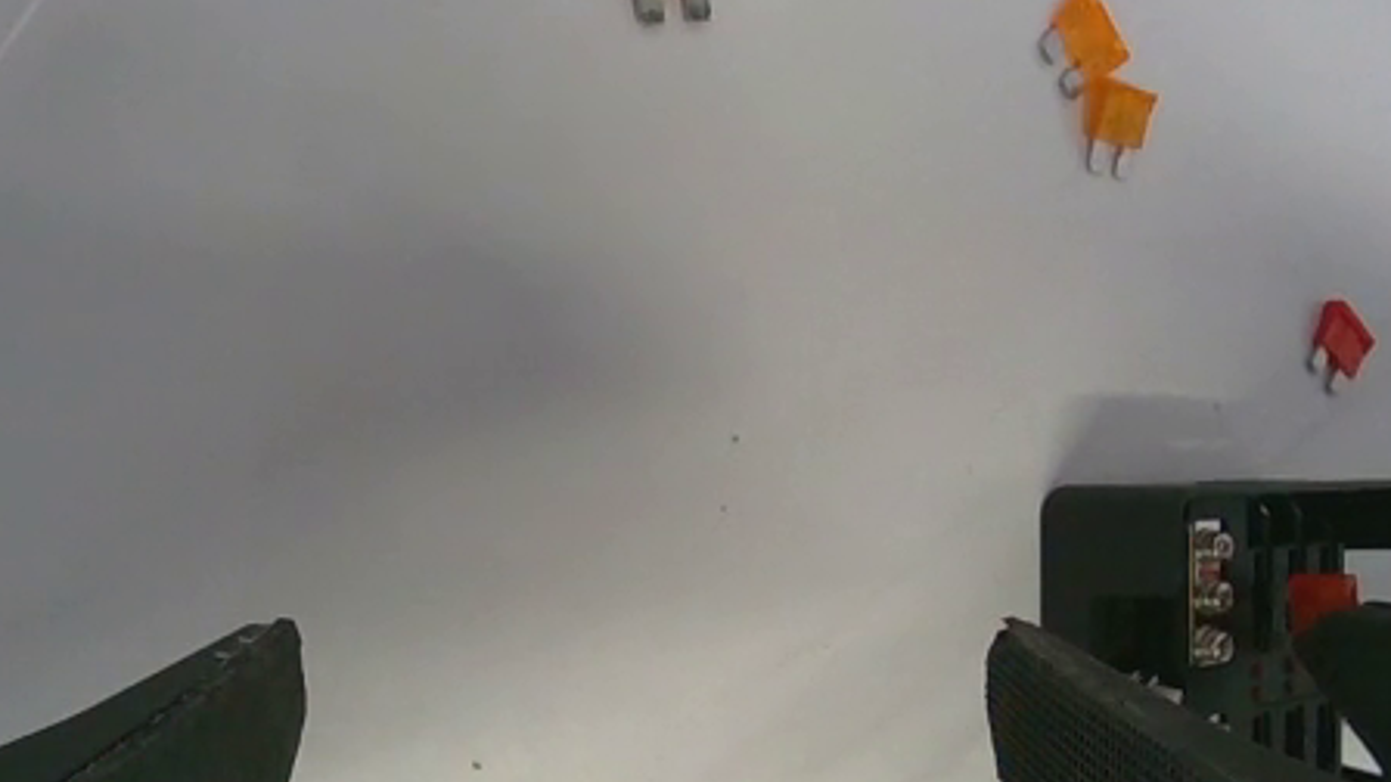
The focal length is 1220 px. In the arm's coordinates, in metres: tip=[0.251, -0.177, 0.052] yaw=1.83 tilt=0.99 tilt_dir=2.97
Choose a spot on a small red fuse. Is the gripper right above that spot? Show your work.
Small red fuse: at (1342, 339)
Where the gripper would land: (446, 604)
Error right in the picture ≈ 0.244 m
Error up in the picture ≈ 0.053 m
Picture right, in the arm's axes = (cos(yaw), sin(yaw)) = (cos(1.83), sin(1.83)) = (-0.256, 0.967)
Picture up, in the arm's axes = (-sin(yaw), cos(yaw)) = (-0.967, -0.256)
Move = error right * picture right + error up * picture up = 0.244 * (-0.256, 0.967) + 0.053 * (-0.967, -0.256) = (-0.114, 0.222) m
New position = tip + move = (0.251, -0.177) + (-0.114, 0.222) = (0.137, 0.045) m
Distance to move = sqrt((-0.114)^2 + 0.222^2) = 0.250 m
Lined up (within 0.02 m)? 0.250 >= 0.02, so no
